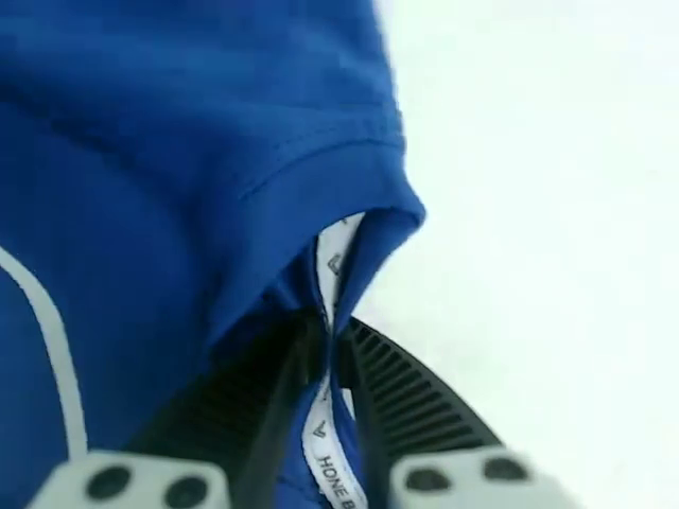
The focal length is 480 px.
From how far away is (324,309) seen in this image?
132 mm

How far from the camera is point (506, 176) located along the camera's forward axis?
0.123m

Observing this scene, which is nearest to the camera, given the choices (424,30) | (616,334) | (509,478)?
(509,478)

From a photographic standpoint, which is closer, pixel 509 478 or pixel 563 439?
pixel 509 478

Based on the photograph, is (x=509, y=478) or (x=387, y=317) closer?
(x=509, y=478)

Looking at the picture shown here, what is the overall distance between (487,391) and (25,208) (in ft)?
0.447

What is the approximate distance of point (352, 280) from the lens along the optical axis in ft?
0.421

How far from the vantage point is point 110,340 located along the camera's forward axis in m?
0.133

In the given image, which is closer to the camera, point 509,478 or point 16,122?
point 509,478

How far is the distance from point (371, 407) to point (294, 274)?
49 mm

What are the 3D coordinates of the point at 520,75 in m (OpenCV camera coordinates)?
(0.041, -0.044, 0.117)

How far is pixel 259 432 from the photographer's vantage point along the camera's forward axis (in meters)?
0.087

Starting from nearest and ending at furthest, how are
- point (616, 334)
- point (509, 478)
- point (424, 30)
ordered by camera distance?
point (509, 478), point (424, 30), point (616, 334)

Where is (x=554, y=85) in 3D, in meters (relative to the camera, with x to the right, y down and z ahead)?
(0.049, -0.041, 0.117)

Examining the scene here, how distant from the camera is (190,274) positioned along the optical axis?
0.430 feet

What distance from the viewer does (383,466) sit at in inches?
3.11

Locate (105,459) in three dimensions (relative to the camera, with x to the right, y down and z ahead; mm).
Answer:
(-39, 32, 75)

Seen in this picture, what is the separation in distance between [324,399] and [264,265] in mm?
42

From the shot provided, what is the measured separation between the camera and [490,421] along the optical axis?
0.143 meters

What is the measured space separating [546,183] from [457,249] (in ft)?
0.092

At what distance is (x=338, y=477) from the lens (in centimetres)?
13.9

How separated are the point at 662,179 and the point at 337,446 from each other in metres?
0.113

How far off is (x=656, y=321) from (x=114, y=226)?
5.95 inches
